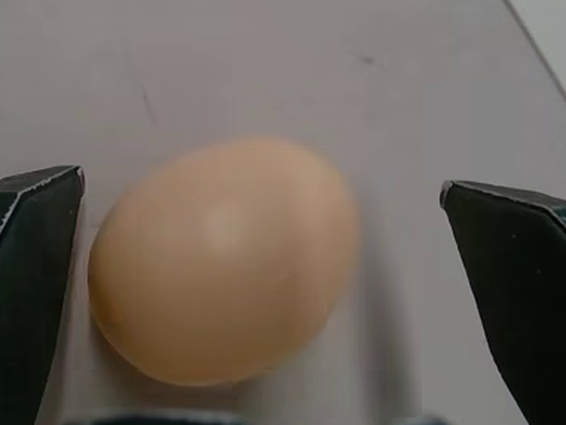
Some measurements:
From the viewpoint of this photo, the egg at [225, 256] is 8.7 centimeters away.
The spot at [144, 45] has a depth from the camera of 12.1 centimeters.
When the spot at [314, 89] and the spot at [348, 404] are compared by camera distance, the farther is the spot at [314, 89].
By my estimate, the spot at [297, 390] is 11.4 centimeters from the camera.
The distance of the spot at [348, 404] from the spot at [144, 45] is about 8.3 centimeters.
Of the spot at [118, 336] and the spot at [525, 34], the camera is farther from the spot at [525, 34].
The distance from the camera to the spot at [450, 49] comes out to 17.1 centimeters.
